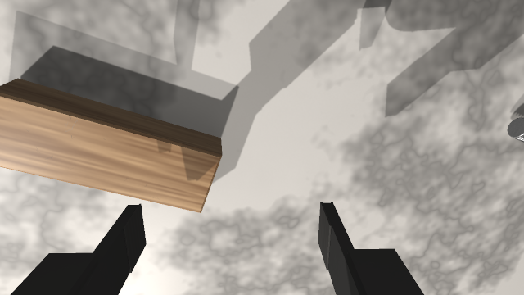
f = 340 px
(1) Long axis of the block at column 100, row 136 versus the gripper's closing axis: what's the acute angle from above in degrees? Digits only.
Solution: 21
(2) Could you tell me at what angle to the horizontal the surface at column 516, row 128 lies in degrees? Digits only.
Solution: 90
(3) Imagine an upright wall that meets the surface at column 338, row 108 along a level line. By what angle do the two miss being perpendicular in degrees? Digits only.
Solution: 0
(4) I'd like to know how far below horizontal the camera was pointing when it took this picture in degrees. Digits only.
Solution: 65
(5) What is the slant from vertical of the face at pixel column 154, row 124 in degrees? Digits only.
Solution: 0
